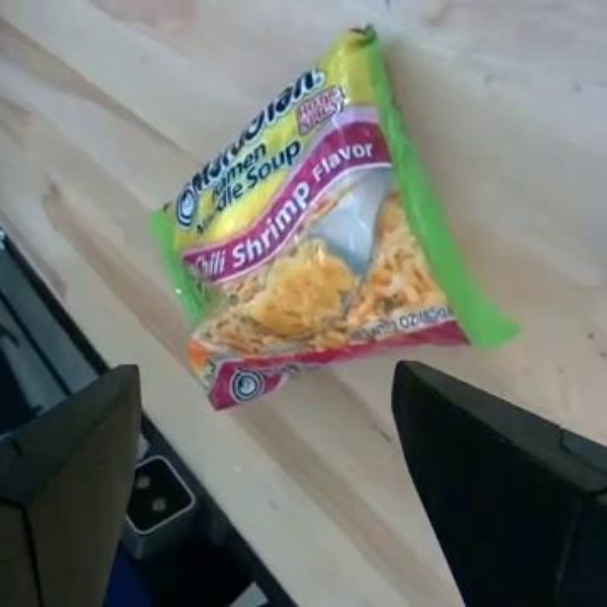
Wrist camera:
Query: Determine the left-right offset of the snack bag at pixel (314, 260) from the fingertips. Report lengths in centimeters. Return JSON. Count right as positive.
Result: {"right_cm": 1.8}
